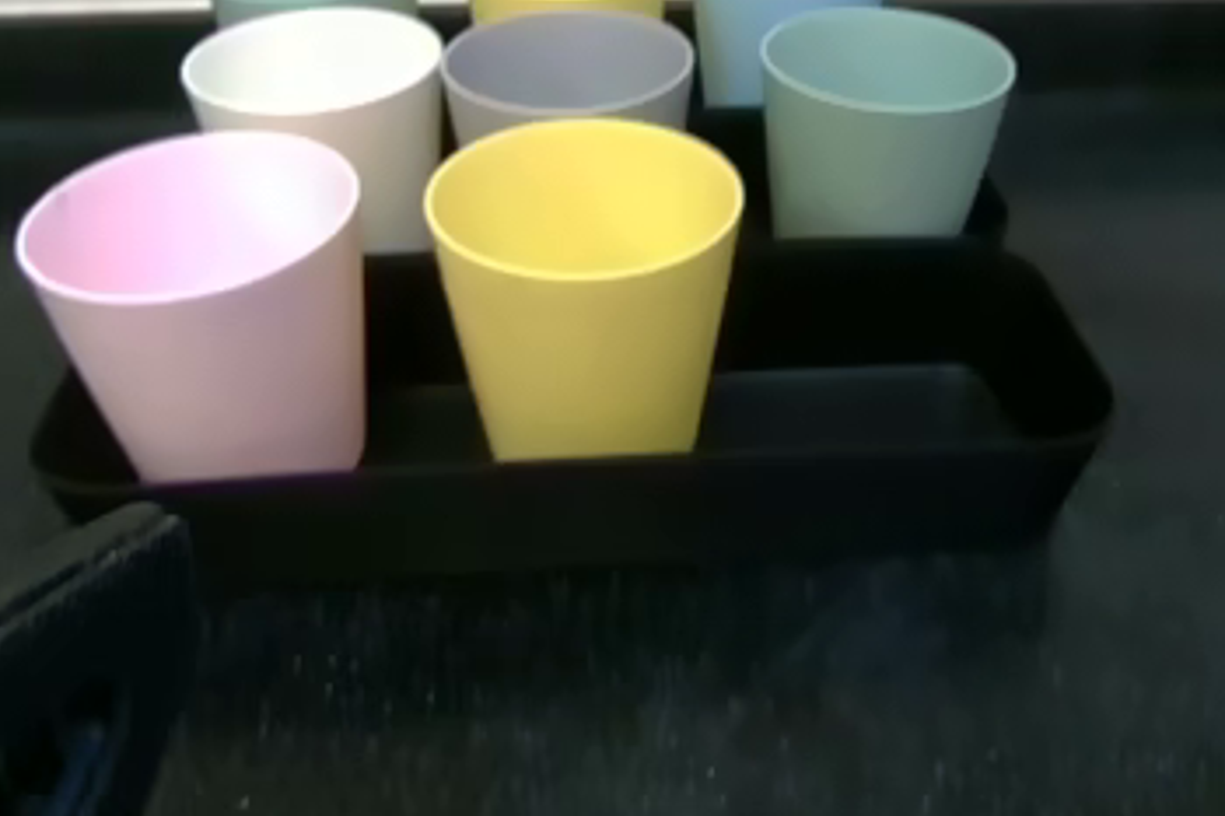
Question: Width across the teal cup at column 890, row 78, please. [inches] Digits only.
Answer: 2.6

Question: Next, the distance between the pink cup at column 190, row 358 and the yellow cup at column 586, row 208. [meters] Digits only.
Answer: 0.109

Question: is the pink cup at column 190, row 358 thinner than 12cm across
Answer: Yes.

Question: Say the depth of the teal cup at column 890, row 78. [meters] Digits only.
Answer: 0.362

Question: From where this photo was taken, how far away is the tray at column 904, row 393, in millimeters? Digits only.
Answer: 335

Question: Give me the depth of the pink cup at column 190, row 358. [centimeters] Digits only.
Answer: 24.5

